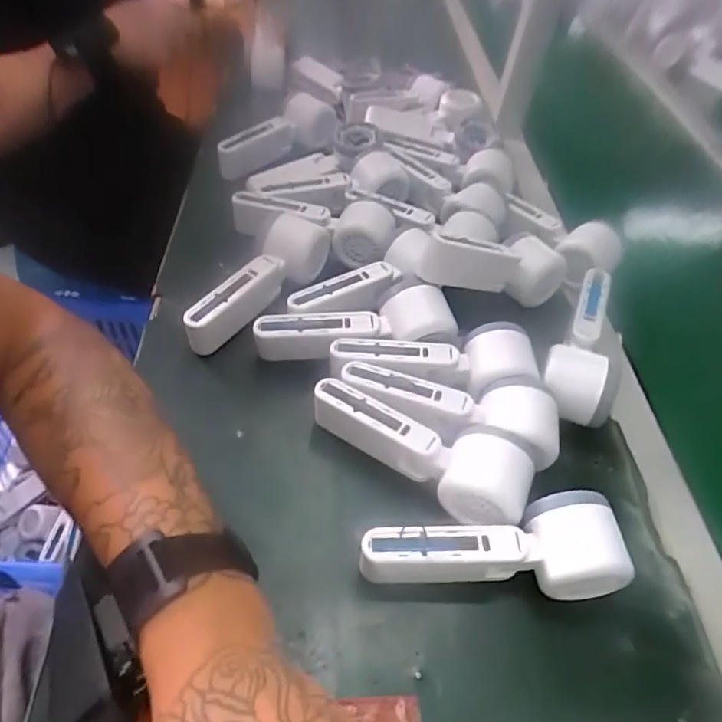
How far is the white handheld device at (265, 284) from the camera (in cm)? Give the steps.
Endpoints: (320, 225), (195, 354)
True size ≈ 15.8 cm
Size in pixels = √((320 - 195)² + (354 - 225)²) = 180 px
Focal length ≈ 540 px
Distance = focal length · true size / size in pixels = 540 · 15.8 / 180 = 47.4 cm
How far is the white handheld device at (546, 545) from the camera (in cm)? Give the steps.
Endpoints: (367, 580), (621, 531)
True size ≈ 16.7 cm
Size in pixels = √((621 - 367)² + (580 - 531)²) = 259 px
Distance = focal length · true size / size in pixels = 540 · 16.7 / 259 = 34.8 cm
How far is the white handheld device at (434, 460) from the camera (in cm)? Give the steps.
Endpoints: (315, 420), (527, 500)
True size ≈ 16.4 cm
Size in pixels = √((527 - 315)² + (500 - 420)²) = 227 px
Distance = focal length · true size / size in pixels = 540 · 16.4 / 227 = 39.0 cm
